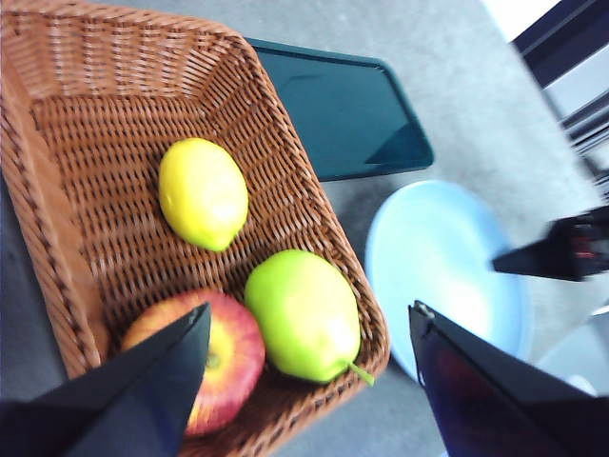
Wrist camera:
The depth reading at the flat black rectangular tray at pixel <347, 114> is 498mm.
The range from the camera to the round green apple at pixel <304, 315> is 255mm.
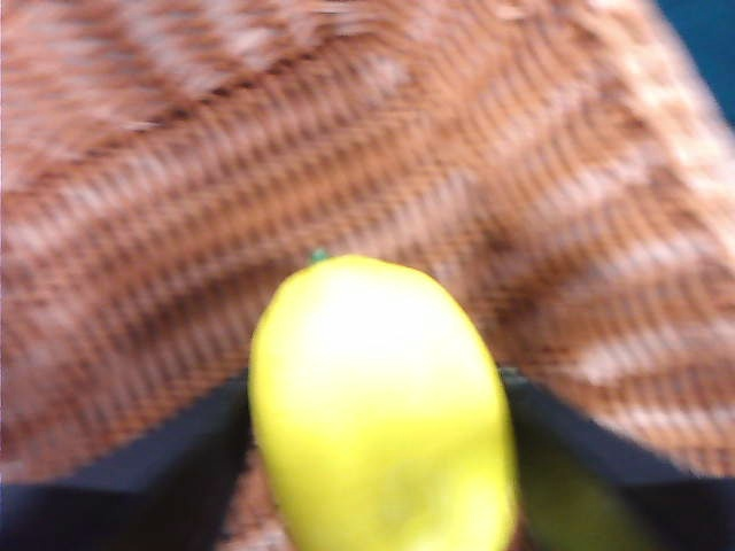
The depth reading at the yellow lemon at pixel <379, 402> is 97mm.
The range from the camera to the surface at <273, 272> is 157mm.
